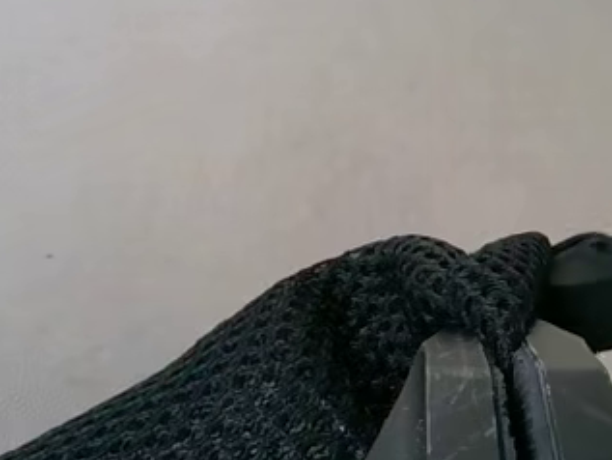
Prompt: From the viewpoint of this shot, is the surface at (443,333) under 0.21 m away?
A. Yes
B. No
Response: A

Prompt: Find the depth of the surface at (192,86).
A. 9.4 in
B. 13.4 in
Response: A

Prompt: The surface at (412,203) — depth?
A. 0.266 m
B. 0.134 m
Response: A

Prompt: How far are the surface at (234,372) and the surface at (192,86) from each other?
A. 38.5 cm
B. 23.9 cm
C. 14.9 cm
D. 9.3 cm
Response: C

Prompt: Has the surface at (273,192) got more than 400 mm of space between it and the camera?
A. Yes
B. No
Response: B

